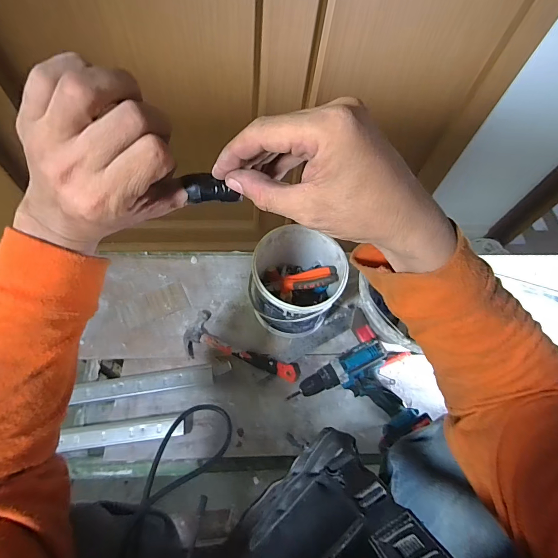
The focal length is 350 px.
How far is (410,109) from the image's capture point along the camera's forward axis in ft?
5.82

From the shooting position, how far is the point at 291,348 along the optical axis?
78.0 centimetres

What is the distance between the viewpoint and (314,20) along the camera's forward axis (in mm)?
1281

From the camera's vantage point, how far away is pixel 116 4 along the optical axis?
1.28m

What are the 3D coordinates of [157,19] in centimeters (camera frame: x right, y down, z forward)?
(-48.1, -102.2, 133.3)

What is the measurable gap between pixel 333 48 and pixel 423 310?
1.57 metres

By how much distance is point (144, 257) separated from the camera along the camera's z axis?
844 mm

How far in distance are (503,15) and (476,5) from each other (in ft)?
0.38

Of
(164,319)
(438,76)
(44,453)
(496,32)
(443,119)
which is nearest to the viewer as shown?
(44,453)

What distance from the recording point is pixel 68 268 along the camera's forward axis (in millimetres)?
249

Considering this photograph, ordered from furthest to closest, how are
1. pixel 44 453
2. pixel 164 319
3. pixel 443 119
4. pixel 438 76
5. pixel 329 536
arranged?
pixel 443 119, pixel 438 76, pixel 164 319, pixel 329 536, pixel 44 453

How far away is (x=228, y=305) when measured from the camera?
81.3cm

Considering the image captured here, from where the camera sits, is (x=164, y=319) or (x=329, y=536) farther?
(x=164, y=319)

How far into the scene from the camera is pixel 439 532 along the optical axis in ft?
1.10

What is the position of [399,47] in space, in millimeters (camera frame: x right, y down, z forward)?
(531, -1028, 1513)

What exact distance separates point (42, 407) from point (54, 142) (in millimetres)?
201

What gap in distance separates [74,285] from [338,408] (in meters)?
0.61

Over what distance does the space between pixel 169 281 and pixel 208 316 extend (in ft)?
0.42

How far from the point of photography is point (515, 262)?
39.35 inches

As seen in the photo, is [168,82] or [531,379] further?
[168,82]

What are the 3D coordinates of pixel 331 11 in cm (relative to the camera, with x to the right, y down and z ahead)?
(19.2, -97.6, 124.0)

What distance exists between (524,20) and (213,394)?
1.78 meters
